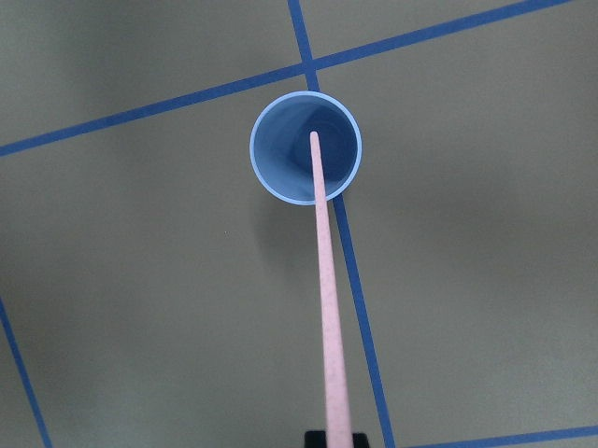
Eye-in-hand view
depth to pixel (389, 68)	38.6 centimetres.
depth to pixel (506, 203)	39.3 centimetres.
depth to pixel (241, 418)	47.5 centimetres.
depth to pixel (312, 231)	42.4 centimetres.
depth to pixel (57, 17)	42.1 centimetres.
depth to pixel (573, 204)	38.4 centimetres.
